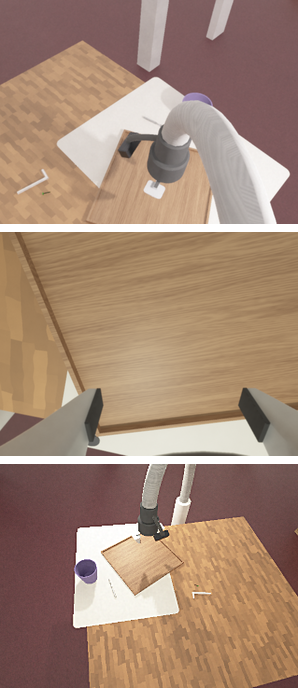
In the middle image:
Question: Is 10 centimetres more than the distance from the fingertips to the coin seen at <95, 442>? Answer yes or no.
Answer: No

